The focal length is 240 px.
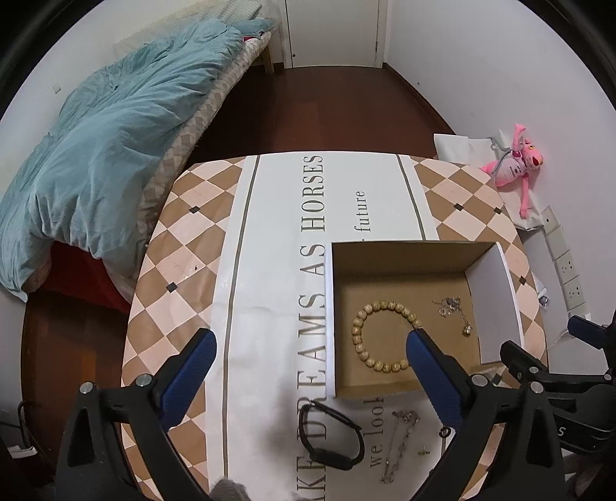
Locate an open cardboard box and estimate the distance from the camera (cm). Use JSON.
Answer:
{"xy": [493, 305], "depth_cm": 18.8}

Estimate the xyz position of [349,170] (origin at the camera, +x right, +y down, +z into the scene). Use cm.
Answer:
(5.8, -13.4, 32.7)

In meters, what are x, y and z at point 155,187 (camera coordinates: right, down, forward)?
(-0.302, -0.145, 0.374)

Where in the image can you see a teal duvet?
(96, 154)

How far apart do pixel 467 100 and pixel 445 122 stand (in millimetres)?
268

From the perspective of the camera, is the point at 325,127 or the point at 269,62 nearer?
the point at 325,127

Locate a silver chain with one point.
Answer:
(399, 443)

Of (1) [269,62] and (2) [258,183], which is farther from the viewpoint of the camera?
(1) [269,62]

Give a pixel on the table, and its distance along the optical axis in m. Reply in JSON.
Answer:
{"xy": [270, 216], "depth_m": 0.295}

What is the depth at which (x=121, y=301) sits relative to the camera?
374mm

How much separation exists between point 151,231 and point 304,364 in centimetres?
36.6

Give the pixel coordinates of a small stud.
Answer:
(424, 451)

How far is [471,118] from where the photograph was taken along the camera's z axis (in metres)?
0.793

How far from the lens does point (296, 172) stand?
32.9 cm

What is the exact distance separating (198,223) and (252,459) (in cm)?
29.7

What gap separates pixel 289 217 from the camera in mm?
292

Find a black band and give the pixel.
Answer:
(331, 436)

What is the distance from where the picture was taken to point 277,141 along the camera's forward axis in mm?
1080

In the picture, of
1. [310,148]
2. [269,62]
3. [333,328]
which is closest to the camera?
[333,328]

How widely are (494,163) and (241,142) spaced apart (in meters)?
1.172

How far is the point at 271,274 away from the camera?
259 mm

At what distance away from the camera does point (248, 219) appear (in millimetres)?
294

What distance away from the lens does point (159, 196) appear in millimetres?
387
